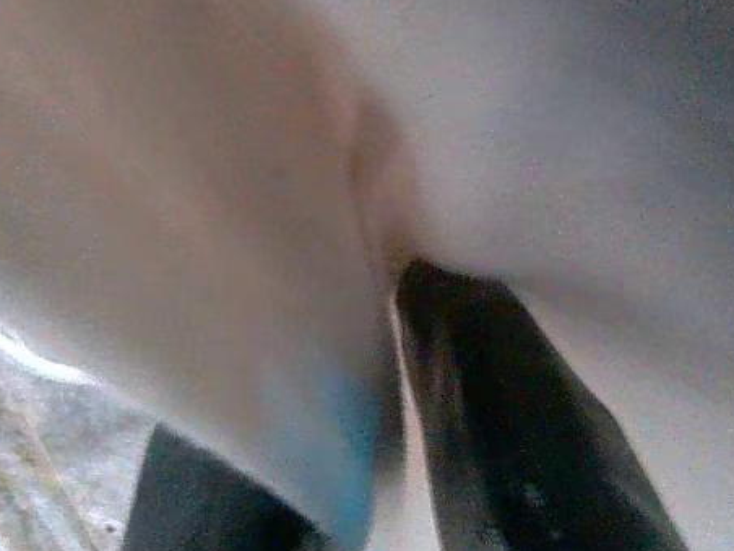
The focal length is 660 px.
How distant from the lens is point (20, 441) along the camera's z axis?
0.855 metres

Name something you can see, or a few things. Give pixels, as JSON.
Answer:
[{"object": "pale cloth", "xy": [197, 169]}]

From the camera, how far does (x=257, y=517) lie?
59 mm

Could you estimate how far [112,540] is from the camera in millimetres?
788

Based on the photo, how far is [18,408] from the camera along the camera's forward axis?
886 millimetres

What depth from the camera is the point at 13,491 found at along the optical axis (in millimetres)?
808

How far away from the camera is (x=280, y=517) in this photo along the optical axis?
0.061m

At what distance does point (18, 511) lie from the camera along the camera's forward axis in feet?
2.599

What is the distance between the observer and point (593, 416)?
0.217ft
